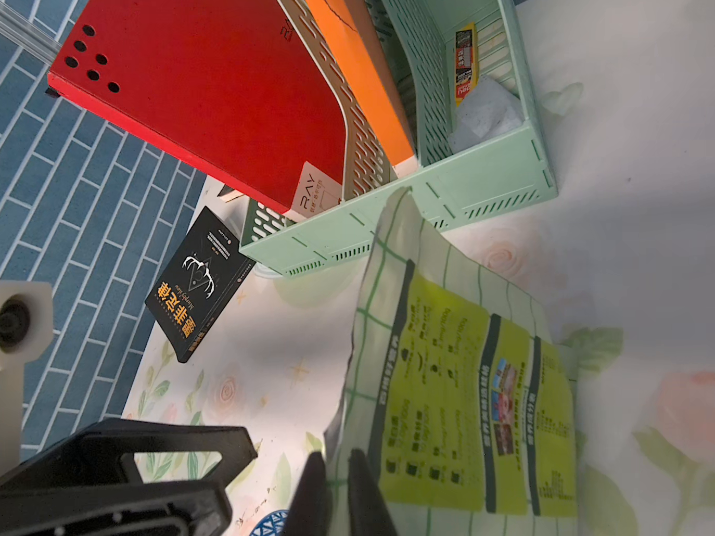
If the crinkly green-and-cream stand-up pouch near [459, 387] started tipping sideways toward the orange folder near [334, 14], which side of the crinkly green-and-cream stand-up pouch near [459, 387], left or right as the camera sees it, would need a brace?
Left.
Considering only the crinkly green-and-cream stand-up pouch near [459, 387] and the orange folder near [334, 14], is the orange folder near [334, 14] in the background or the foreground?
The background.
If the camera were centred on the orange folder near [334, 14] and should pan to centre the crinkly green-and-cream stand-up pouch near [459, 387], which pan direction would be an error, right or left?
Left.
